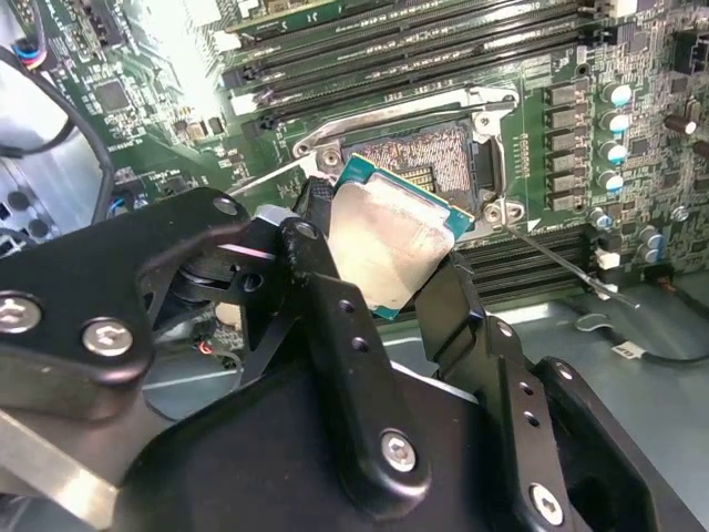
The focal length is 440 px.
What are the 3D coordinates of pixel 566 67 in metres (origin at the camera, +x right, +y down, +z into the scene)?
(0.091, -0.083, 0.184)

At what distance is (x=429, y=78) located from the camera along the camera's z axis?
18.6 cm

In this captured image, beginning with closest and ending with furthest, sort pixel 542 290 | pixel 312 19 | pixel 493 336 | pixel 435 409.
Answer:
1. pixel 435 409
2. pixel 493 336
3. pixel 312 19
4. pixel 542 290

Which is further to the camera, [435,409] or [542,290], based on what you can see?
[542,290]

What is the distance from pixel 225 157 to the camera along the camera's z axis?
0.207m

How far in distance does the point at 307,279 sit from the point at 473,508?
0.050 meters

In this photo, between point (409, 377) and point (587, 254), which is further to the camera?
point (587, 254)

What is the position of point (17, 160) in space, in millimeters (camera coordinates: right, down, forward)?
(-170, -53, 220)

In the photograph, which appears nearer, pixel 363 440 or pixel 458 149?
pixel 363 440

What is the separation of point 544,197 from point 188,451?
0.206 meters

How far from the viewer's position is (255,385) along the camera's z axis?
0.070m

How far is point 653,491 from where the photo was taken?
0.083 m

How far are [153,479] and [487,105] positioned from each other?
188 millimetres

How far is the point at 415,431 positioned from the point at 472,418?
2.5 cm

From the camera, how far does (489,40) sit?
0.178m

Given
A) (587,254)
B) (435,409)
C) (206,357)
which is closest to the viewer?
(435,409)

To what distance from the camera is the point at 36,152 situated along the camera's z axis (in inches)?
8.32

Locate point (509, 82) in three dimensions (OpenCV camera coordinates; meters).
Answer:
(0.067, -0.078, 0.188)

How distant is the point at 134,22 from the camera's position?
17.6 cm

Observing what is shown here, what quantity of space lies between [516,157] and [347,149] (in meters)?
0.080

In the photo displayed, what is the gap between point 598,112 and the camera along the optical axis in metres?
0.194

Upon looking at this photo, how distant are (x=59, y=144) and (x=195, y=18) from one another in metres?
0.099

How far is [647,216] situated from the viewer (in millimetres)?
220
